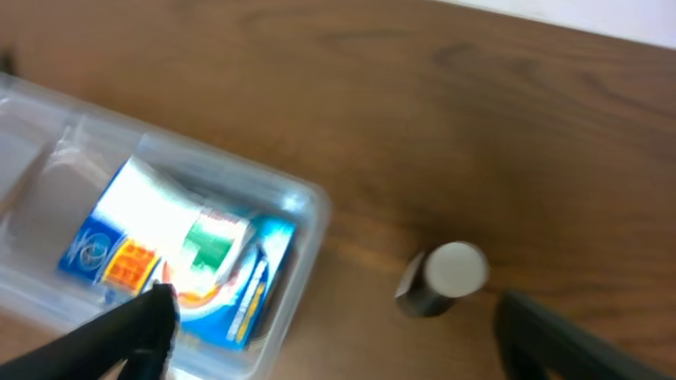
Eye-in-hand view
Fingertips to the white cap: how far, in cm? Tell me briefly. About 12.3 centimeters straight-line.
